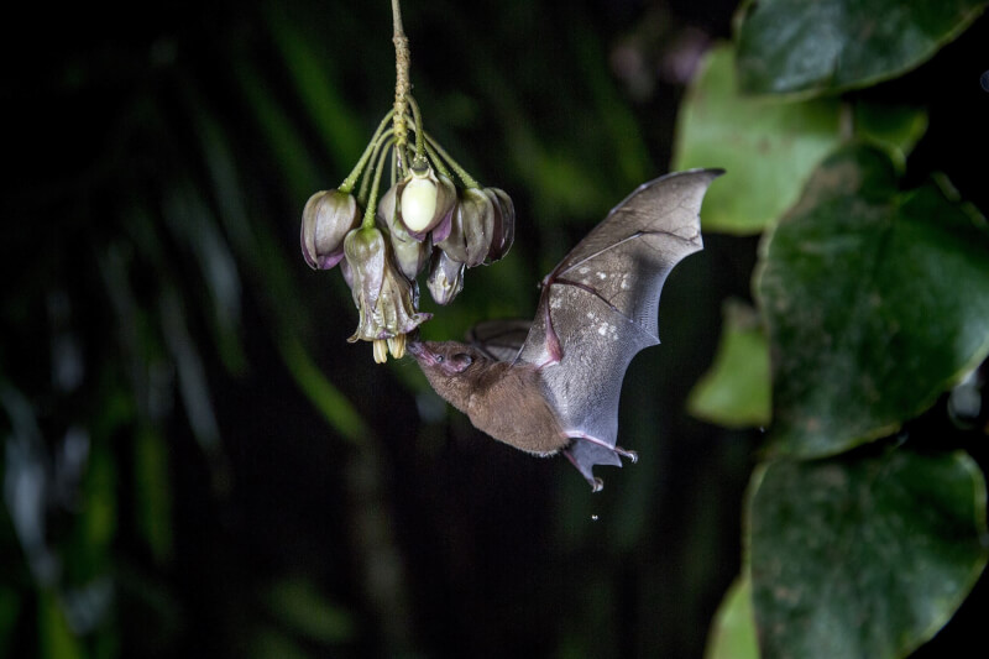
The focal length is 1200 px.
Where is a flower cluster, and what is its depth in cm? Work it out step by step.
Location: (404, 234)
Edge pixels: (350, 340), (456, 165)
Span in pixels = √((456 − 350)² + (340 − 165)²) = 205 px
Real span ≈ 7.7 cm
Depth = focal length × real span ÷ span in pixels = 1200 × 7.7 ÷ 205 = 45.1 cm
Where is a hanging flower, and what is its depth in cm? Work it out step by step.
Location: (380, 288)
Edge pixels: (360, 229), (394, 336)
Span in pixels = √((394 − 360)² + (336 − 229)²) = 112 px
Real span ≈ 4.2 cm
Depth = focal length × real span ÷ span in pixels = 1200 × 4.2 ÷ 112 = 45.0 cm
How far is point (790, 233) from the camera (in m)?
0.639
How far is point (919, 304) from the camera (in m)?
0.597
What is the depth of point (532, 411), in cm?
49.9
